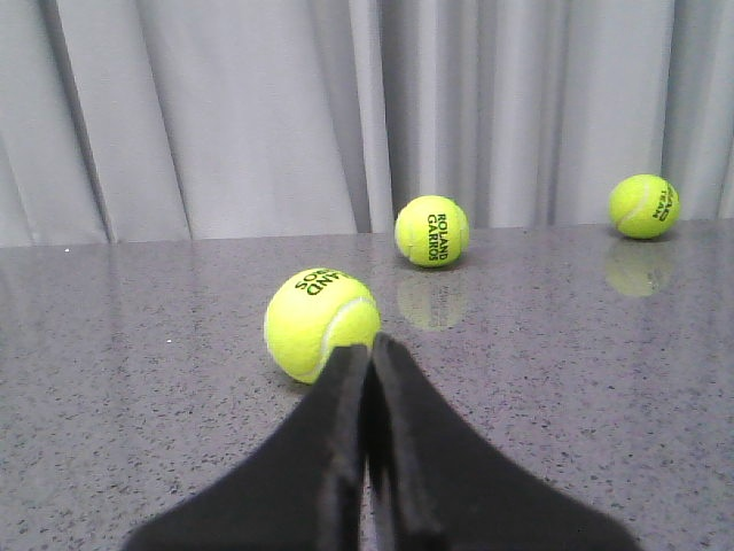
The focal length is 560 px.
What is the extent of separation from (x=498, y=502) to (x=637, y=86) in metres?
0.651

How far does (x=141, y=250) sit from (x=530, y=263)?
1.414 feet

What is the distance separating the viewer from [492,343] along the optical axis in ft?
1.241

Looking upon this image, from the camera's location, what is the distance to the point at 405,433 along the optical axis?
81 millimetres

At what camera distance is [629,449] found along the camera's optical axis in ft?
0.875

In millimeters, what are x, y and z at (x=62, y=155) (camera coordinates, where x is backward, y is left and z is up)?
(-641, 345, 107)

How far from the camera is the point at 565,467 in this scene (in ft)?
0.842

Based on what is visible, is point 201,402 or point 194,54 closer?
point 201,402

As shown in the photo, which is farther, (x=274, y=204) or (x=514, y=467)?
(x=274, y=204)

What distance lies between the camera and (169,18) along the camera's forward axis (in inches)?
23.73

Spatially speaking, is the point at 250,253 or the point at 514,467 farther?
the point at 250,253

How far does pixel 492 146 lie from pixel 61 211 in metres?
0.509

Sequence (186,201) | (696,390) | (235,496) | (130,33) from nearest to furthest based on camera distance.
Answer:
(235,496)
(696,390)
(130,33)
(186,201)

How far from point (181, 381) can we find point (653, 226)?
0.462 meters

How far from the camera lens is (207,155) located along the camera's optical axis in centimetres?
64.8

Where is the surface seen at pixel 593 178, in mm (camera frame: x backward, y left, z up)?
(-657, -262, 83)

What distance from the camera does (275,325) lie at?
1.039 ft

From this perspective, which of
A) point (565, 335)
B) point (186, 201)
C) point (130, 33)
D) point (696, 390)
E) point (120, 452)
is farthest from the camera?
point (186, 201)

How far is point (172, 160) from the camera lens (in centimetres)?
65.1

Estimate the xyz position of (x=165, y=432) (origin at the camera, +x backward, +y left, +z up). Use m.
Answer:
(-0.301, 0.107, -0.097)

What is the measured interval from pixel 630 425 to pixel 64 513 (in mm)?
267

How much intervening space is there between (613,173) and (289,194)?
37.3 centimetres

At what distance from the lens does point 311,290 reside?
315 millimetres
